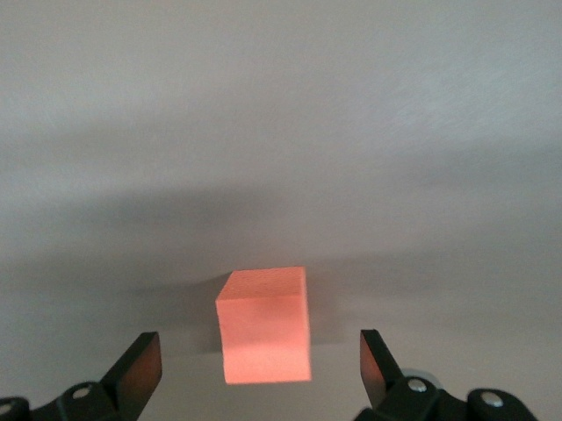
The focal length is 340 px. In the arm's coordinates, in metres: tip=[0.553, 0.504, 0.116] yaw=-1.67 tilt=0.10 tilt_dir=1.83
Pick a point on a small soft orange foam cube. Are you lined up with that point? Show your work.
Small soft orange foam cube: pixel (262, 307)
Where the gripper would land: (272, 294)
Gap right in the image ≈ -0.006 m
Gap up in the image ≈ -0.007 m
Image right, in the arm's axes = (cos(yaw), sin(yaw)) = (cos(-1.67), sin(-1.67)) = (-0.099, -0.995)
Image up, in the arm's axes = (-sin(yaw), cos(yaw)) = (0.995, -0.099)
Move = gap right × image right + gap up × image up = -0.006 × (-0.099, -0.995) + (-0.007) × (0.995, -0.099) = (-0.006, 0.007) m
Target = tip + move = (0.553, 0.504) + (-0.006, 0.007) = (0.547, 0.511) m
Distance to move = √((-0.006)² + 0.007²) = 0.009 m
Lined up (within 0.02 m)? 0.009 < 0.02, so yes
